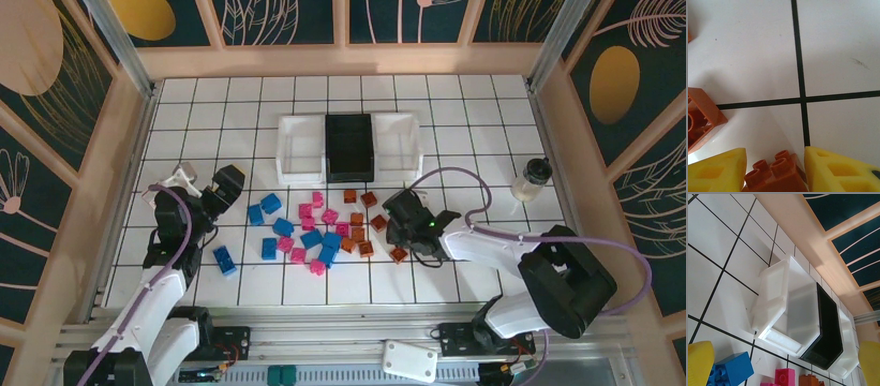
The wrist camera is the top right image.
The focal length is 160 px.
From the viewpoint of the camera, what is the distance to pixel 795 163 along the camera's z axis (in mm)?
90

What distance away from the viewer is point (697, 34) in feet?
0.376

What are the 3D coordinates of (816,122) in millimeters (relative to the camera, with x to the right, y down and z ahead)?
(21, 18, 106)

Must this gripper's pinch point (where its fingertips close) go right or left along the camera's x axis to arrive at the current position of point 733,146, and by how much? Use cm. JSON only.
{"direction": "left", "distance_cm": 3.1}

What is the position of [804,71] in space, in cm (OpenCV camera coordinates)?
(1.3, -1.6, 10.7)

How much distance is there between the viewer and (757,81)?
0.110 meters

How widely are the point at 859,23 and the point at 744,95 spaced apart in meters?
0.089

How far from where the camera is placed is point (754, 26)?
0.363ft

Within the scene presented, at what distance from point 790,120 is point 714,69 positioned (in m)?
0.067

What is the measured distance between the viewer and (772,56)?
0.109 metres

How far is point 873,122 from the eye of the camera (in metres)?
0.102

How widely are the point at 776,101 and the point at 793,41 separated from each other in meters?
0.042

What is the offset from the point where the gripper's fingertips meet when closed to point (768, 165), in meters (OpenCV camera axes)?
(-0.005, 0.008, 0.005)

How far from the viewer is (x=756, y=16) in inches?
4.35

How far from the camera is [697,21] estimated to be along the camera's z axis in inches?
4.52

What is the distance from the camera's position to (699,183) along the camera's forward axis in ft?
0.179

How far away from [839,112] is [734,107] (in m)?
0.071

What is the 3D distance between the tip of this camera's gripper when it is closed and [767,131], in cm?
2.0

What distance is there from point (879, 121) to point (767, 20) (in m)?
0.099

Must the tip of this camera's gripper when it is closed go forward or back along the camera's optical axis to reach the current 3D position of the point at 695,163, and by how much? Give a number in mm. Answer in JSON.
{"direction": "back", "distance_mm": 26}

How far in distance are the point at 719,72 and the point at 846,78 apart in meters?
0.087

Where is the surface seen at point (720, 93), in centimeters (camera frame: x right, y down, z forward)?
(-4.7, -0.2, 11.2)
